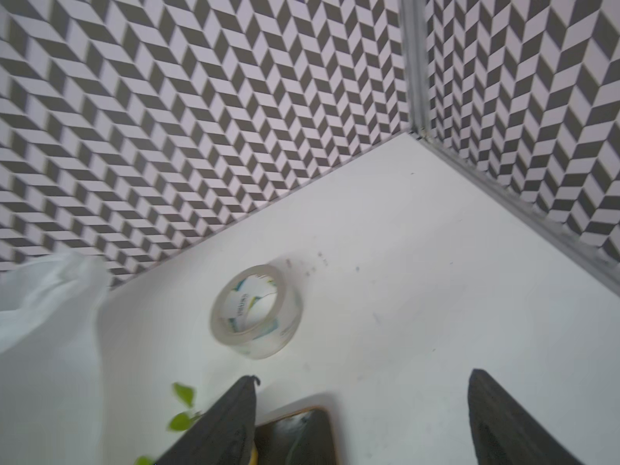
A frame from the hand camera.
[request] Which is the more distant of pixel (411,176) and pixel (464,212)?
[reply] pixel (411,176)
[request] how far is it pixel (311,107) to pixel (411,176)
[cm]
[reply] 22.1cm
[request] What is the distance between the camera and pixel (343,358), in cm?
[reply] 28.9cm
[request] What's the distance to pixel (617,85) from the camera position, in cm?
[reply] 21.2cm
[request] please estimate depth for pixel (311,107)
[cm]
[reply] 49.2cm
